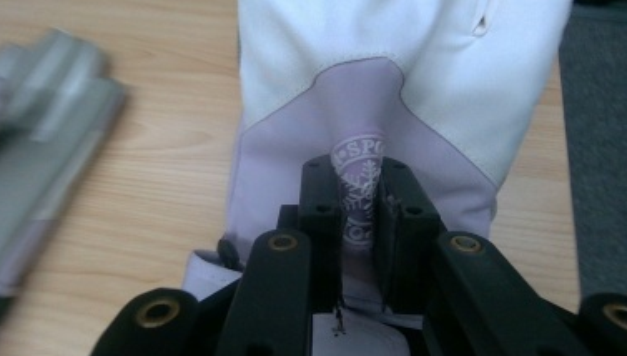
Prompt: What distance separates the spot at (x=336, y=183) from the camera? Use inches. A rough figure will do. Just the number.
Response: 4

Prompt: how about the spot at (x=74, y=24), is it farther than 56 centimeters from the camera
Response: No

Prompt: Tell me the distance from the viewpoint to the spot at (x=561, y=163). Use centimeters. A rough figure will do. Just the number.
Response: 22

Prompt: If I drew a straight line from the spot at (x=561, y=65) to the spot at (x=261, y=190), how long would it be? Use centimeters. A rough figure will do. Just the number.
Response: 110

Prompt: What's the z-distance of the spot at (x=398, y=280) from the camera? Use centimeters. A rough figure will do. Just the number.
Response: 8

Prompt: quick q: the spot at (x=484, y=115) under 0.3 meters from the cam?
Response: Yes

